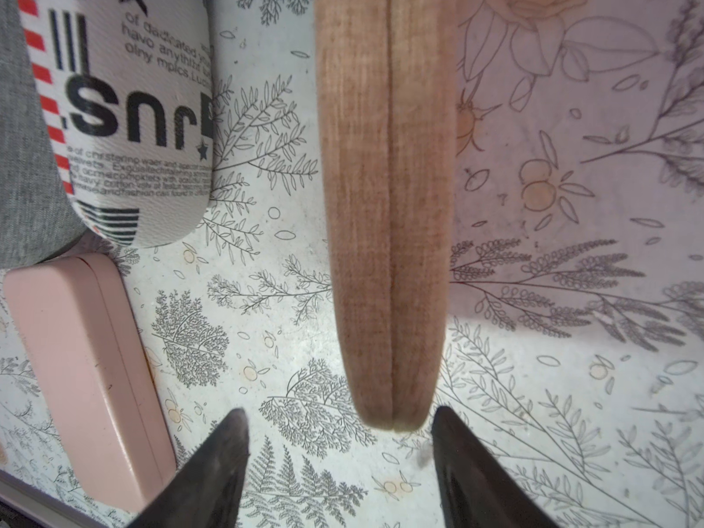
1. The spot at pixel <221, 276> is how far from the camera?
0.15 metres
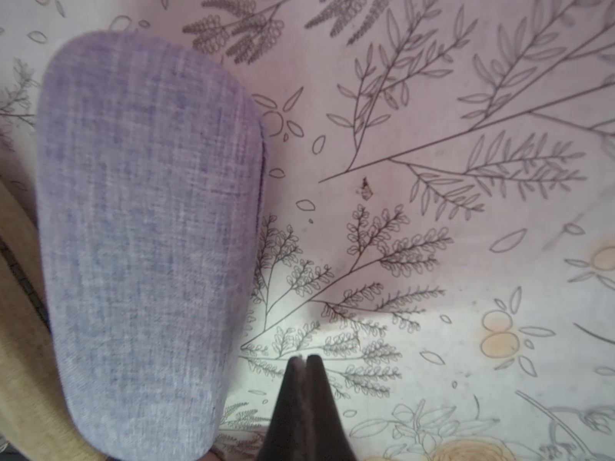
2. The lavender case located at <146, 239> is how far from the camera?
0.07 metres
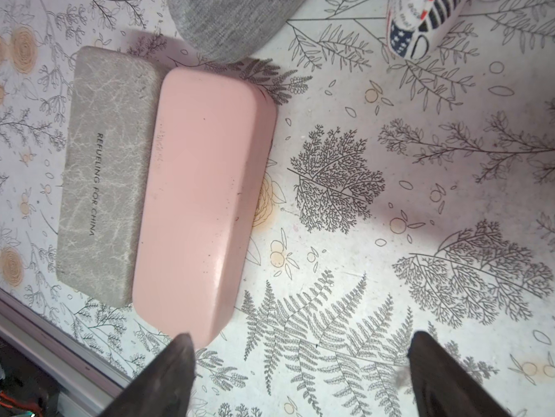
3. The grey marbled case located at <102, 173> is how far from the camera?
0.21 metres
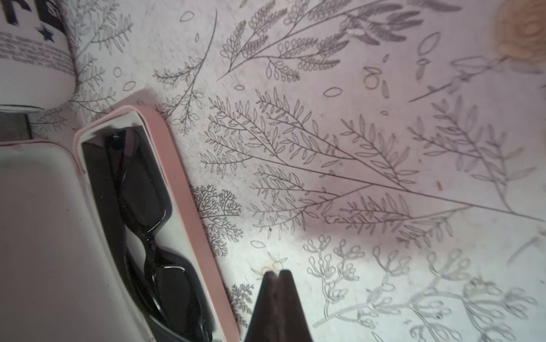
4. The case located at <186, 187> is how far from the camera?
0.13 metres
